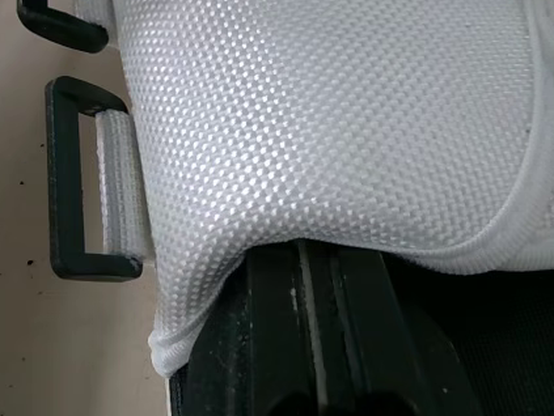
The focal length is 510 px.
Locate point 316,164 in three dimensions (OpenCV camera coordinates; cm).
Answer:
(0.5, -0.6, 6.9)

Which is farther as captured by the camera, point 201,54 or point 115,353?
point 115,353

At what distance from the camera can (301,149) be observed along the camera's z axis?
70mm

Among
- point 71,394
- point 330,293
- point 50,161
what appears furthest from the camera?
point 71,394

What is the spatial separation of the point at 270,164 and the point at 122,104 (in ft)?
0.138

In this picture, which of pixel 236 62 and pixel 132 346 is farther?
pixel 132 346

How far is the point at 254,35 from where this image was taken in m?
0.080

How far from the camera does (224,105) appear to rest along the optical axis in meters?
0.076

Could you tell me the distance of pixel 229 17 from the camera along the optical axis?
83 mm

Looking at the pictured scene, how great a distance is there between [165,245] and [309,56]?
36mm

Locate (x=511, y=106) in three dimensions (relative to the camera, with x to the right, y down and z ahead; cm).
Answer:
(3.8, -1.7, 8.4)

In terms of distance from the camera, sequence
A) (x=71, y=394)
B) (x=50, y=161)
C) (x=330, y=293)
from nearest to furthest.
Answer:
(x=330, y=293), (x=50, y=161), (x=71, y=394)

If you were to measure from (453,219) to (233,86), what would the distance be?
0.037 m

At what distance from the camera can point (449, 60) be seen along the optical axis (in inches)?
3.30

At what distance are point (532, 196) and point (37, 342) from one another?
111mm

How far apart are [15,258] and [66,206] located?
65 millimetres

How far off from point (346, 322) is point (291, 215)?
1.5cm

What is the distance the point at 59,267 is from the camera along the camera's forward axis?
7.7 cm

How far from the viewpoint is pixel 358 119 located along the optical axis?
0.072 meters

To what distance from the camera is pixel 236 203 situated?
69 millimetres

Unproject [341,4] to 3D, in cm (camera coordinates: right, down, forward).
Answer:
(1.1, -3.4, 8.4)

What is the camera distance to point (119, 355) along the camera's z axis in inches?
4.60

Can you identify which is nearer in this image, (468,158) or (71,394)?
(468,158)
